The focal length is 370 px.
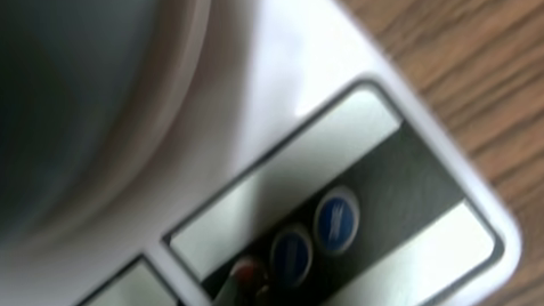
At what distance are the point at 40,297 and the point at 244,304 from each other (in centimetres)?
6.0

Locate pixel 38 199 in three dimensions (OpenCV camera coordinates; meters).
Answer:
(-0.058, 0.011, 0.088)

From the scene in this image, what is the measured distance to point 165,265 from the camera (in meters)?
0.096

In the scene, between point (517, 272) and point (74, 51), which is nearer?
point (74, 51)

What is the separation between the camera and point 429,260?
93mm

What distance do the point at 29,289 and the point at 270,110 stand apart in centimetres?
8.4

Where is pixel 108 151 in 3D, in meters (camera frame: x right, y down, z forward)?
(-0.041, 0.000, 0.092)

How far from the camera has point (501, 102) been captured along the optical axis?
108 mm

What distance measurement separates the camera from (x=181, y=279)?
0.315ft

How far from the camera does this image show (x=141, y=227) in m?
0.096

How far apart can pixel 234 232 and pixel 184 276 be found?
0.060ft

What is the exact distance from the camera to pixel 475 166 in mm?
108

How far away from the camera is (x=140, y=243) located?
0.315 feet

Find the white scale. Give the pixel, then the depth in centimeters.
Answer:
(346,61), 9.2 centimeters

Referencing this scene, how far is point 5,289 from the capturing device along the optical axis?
100 millimetres

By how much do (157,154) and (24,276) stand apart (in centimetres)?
5.3
